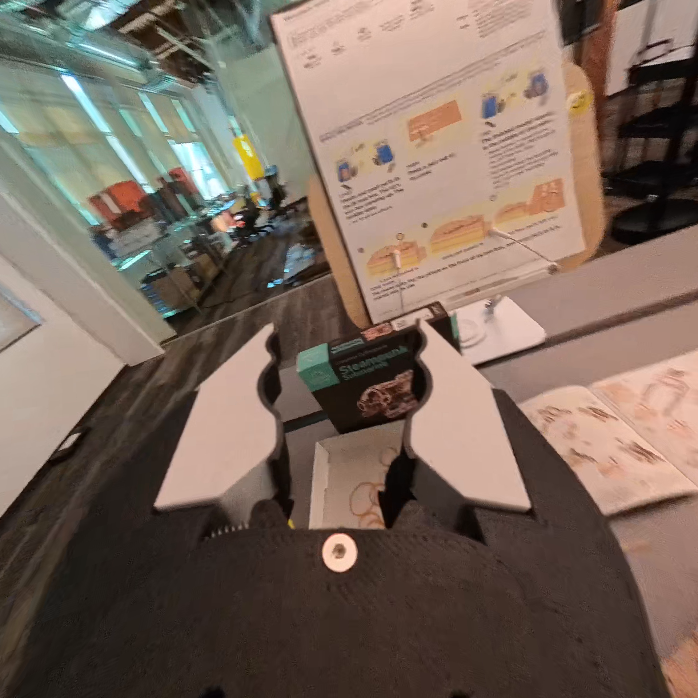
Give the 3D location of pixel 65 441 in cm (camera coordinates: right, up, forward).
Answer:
(-214.7, -70.3, 221.6)

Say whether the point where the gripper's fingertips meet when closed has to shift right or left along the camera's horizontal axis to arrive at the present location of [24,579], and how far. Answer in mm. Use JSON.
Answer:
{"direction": "left", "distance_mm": 1578}

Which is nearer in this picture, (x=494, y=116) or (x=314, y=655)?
(x=314, y=655)

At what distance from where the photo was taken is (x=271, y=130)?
4718mm

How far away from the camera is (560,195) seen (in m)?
0.361

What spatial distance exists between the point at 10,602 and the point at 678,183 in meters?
4.165

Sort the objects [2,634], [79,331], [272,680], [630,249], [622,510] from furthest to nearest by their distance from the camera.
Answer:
[79,331] → [2,634] → [630,249] → [622,510] → [272,680]

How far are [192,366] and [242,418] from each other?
268.9 centimetres

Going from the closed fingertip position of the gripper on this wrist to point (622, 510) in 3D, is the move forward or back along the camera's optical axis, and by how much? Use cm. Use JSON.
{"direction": "forward", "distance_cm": 13.0}

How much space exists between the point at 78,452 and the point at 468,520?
2933 millimetres

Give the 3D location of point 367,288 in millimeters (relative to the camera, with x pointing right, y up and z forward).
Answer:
(25, 83, 403)

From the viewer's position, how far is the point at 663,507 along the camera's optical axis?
27.4 centimetres

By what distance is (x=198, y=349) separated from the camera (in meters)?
2.659

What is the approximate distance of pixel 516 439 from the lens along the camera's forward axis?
0.075 m

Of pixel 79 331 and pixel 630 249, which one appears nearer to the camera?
pixel 630 249

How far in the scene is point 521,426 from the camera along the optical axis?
3.07 inches

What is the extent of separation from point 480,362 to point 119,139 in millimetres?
5412

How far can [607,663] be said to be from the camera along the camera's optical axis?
0.136ft

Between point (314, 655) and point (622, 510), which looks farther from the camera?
point (622, 510)

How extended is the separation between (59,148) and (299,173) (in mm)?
2932

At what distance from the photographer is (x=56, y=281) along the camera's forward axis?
8.079ft

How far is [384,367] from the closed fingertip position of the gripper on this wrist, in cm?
22.0

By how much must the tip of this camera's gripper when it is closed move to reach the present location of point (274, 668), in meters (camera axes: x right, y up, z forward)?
(-0.009, -0.057, -0.114)

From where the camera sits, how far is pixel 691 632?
21.9 cm

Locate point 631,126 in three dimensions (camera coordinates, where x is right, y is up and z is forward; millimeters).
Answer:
(1664, 1312, 1726)

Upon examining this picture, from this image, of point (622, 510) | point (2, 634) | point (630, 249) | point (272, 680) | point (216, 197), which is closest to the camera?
point (272, 680)

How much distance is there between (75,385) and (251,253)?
285.6 cm
